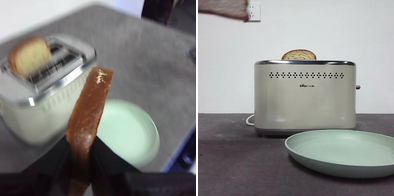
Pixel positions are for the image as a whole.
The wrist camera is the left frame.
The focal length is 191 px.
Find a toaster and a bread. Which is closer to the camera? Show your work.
Toaster: at (39, 102), depth ≈ 36.4 cm
Bread: at (87, 114), depth ≈ 10.6 cm
Compare the depths: 10.6 < 36.4
Closer to the camera: bread
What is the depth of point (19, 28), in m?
0.874
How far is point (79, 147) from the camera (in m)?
0.102
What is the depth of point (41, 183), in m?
0.060
